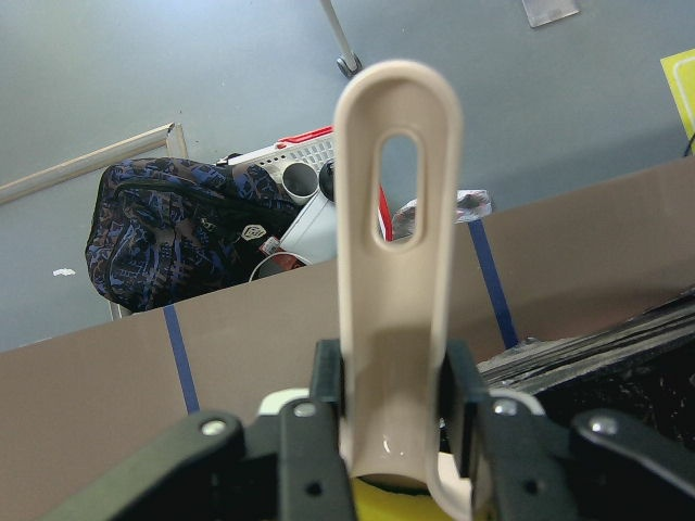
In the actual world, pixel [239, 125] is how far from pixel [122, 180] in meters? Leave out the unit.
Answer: 0.46
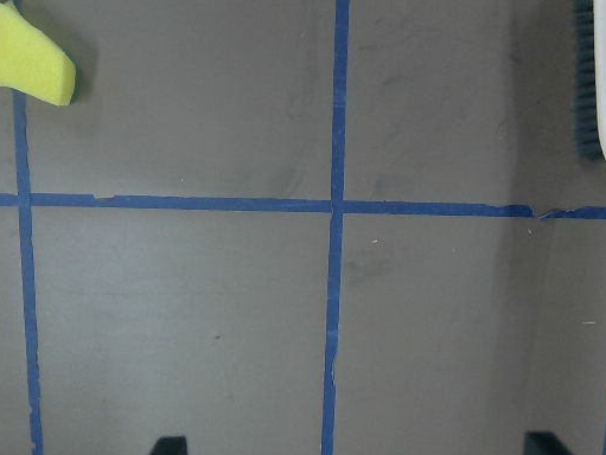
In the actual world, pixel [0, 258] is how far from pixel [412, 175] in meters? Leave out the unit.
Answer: 0.33
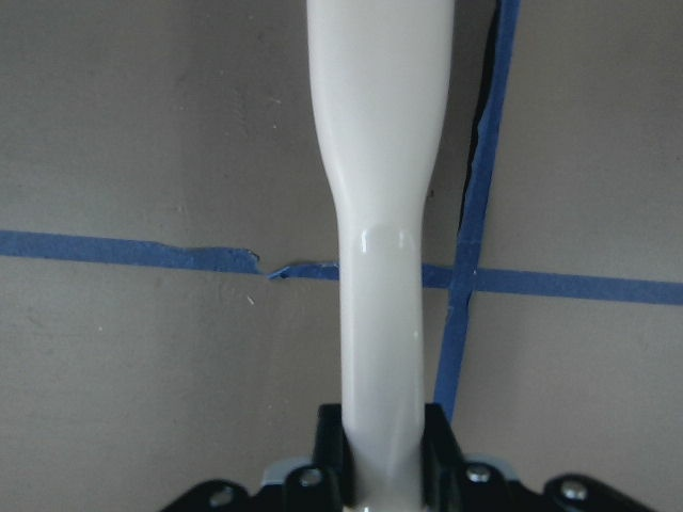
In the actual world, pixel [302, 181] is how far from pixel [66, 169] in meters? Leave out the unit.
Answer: 0.09
